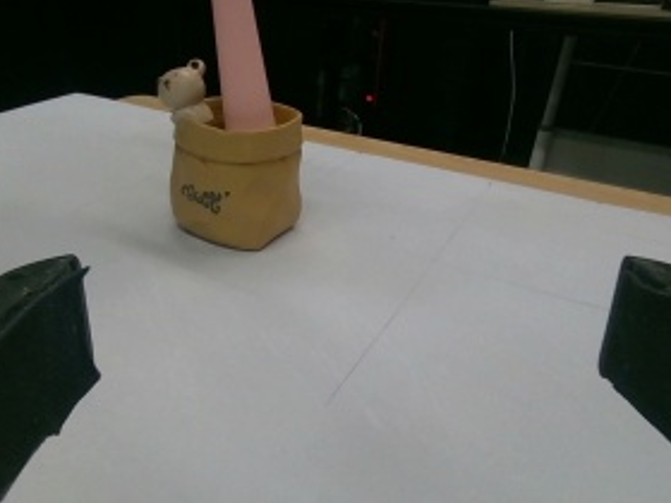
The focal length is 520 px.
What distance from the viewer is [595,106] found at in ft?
5.15

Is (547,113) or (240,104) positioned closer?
(240,104)

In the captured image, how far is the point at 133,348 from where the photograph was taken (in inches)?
9.37

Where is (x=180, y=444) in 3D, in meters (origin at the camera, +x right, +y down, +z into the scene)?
(-0.059, 0.073, 0.193)

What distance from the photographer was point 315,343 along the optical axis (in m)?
0.25

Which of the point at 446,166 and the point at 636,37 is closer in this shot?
the point at 446,166

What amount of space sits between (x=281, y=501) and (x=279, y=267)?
0.15 metres

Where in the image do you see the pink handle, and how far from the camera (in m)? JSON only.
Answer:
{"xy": [240, 56], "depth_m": 0.292}

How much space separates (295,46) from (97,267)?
5.133 ft

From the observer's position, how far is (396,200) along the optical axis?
395 millimetres

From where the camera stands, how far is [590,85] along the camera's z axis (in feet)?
5.10

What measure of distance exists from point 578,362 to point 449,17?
998 mm

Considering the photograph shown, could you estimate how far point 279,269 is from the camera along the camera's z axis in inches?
11.95

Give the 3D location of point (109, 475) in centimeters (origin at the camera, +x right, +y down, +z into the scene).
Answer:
(-8.1, 8.0, 18.0)

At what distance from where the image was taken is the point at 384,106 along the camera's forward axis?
203.9 cm

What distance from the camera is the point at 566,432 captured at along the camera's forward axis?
0.21 meters

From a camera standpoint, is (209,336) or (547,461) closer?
(547,461)

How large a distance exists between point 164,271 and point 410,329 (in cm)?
14.3
